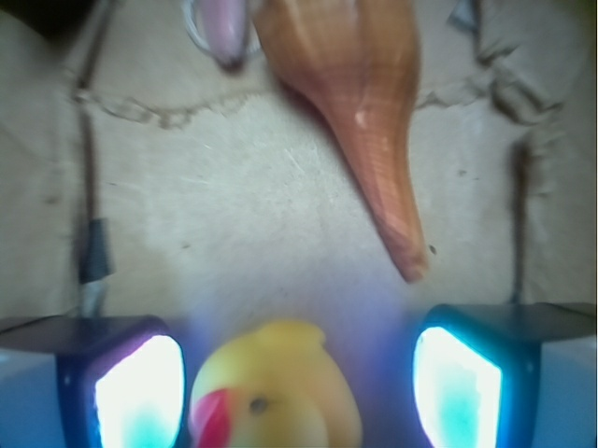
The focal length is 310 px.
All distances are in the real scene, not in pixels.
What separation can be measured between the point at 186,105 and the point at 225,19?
0.023 meters

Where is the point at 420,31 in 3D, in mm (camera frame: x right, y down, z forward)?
(36, -52, 77)

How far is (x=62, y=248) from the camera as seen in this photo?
0.069 m

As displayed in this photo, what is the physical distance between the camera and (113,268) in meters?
0.071

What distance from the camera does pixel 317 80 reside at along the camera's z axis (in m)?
0.061

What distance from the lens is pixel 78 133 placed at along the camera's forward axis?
74 millimetres

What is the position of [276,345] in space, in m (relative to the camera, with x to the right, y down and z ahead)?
(-0.002, 0.026, 0.068)

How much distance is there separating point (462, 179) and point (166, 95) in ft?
0.253

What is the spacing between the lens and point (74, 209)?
0.230 feet

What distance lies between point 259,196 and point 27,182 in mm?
58

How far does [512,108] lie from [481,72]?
0.040 feet

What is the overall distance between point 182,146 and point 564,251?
0.097m

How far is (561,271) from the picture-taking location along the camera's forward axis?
0.069m

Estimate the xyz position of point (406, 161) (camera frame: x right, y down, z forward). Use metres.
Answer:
(0.028, -0.015, 0.069)

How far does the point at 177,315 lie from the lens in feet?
0.232

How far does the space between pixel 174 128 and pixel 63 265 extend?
42mm

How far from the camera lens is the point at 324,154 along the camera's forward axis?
0.248ft

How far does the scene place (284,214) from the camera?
7.4cm
